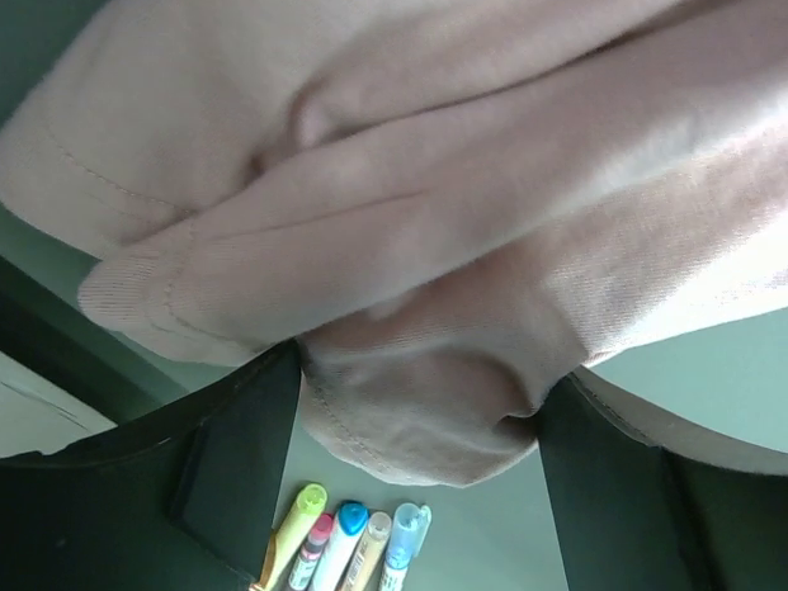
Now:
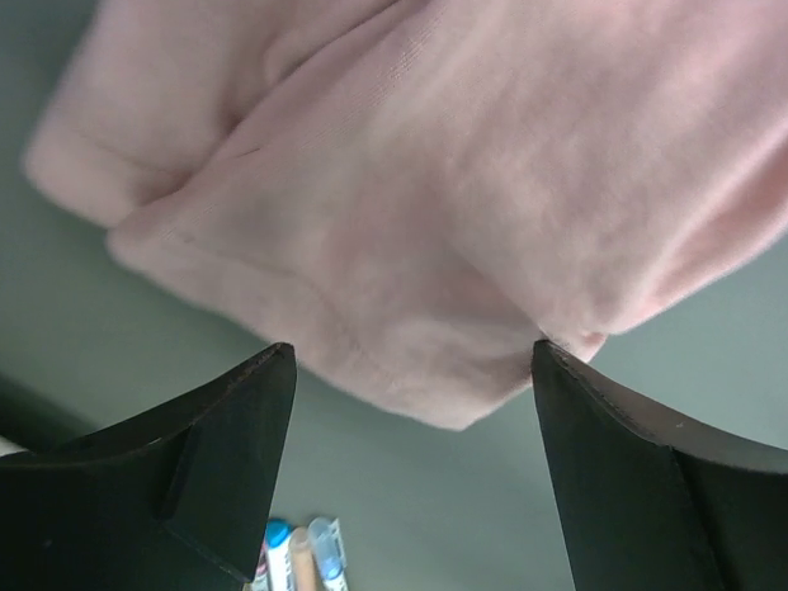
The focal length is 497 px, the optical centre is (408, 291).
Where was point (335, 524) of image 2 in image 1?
[425, 511]
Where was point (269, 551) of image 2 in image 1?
[344, 538]
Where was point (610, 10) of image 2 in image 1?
out of view
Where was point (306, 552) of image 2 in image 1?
[384, 539]
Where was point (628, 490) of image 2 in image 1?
on the gripper
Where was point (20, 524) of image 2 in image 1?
on the gripper
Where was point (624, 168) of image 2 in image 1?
out of view
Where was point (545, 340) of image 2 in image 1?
moved
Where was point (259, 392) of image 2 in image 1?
on the gripper
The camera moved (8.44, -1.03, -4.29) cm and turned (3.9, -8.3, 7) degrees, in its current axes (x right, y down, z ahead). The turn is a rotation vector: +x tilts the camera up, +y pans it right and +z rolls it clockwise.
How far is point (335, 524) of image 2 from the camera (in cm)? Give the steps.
Same point in image 1: (425, 511)
Lens distortion: small
Without the rotation = (425, 511) rotated by (-3.9, 8.3, -7) degrees = (530, 549)
Shift in x = 530 − 335 = 195 px
Pixels from centre = 530 − 408 = 122 px
Depth = (focal length × move right − pixels from centre × move ahead) / shift = (497 × 8.44 − 122 × (-4.29)) / 195 = (4194.68 − (-523.38)) / 195 = 4718.06 / 195 = 24.2 cm
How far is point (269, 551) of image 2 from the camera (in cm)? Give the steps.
Same point in image 1: (344, 538)
Lens distortion: small
Without the rotation = (344, 538) rotated by (-3.9, 8.3, -7) degrees = (449, 582)
Shift in x = 449 − 269 = 180 px
Pixels from centre = 449 − 408 = 41 px
Depth = (focal length × move right − pixels from centre × move ahead) / shift = (497 × 8.44 − 41 × (-4.29)) / 180 = (4194.68 − (-175.89)) / 180 = 4370.57 / 180 = 24.3 cm
